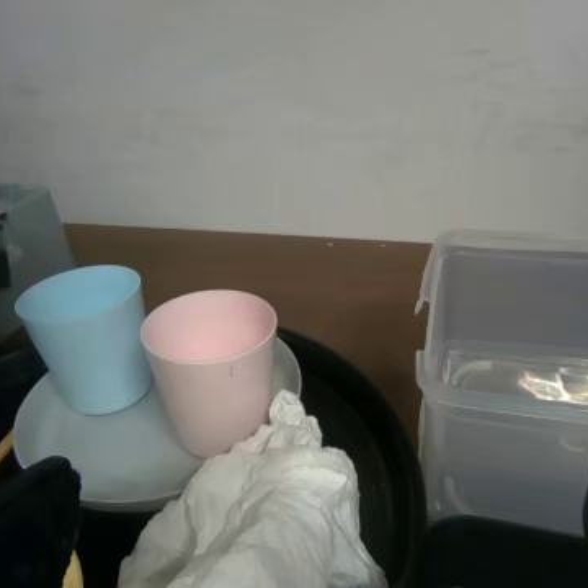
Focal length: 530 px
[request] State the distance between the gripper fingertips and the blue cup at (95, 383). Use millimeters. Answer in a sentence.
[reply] From the fingertips, the distance to the blue cup at (95, 383) comes to 294 millimeters.
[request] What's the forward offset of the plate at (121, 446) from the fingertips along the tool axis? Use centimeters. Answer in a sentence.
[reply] In the gripper's forward direction, the gap from the tips to the plate at (121, 446) measures 19.6 centimeters.
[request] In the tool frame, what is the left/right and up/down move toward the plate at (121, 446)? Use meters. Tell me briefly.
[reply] Shift 0.135 meters to the left and 0.161 meters down.
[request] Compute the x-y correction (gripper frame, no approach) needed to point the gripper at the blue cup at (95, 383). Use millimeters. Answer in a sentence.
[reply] Move the gripper 154 millimeters to the left and 126 millimeters down.
